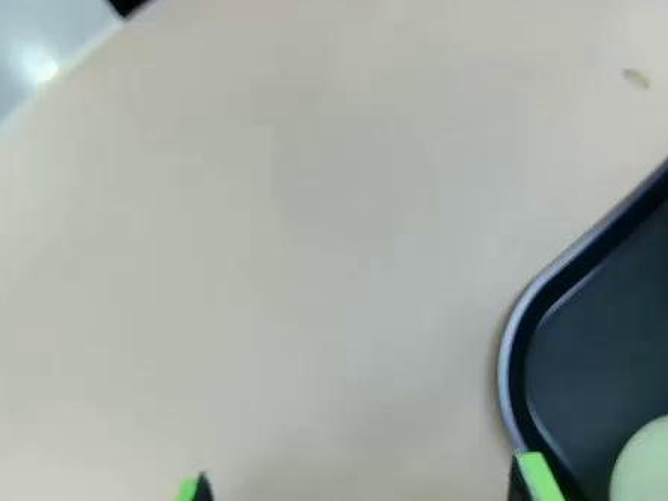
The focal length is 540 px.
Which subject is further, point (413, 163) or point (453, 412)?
point (413, 163)

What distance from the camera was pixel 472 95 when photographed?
0.27 metres

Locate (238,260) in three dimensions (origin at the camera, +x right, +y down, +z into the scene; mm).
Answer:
(-47, 4, 265)

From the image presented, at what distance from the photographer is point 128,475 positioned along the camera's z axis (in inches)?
9.78

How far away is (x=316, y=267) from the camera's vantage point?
0.843ft

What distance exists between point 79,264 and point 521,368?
236mm

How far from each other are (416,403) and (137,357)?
0.463ft

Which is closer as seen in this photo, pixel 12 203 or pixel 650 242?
pixel 650 242

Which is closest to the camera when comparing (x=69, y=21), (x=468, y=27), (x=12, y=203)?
(x=468, y=27)

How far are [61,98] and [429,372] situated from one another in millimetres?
281

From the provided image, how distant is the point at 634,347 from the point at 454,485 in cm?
10.3

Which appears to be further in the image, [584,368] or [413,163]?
[413,163]

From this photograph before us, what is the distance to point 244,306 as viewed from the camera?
259 mm

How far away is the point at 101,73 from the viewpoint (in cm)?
31.4

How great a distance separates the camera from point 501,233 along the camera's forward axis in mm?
245

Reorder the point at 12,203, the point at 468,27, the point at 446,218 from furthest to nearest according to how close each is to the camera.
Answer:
the point at 12,203 → the point at 468,27 → the point at 446,218

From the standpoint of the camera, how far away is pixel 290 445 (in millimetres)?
239

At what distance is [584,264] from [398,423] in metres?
0.11

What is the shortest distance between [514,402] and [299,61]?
207mm

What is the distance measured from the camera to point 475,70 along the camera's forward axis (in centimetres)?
26.8

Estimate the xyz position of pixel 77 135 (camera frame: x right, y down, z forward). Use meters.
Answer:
(-0.156, -0.073, 0.304)

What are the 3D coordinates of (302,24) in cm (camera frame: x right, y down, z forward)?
(-1.8, -13.0, 29.4)

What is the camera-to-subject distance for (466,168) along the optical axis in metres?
0.26
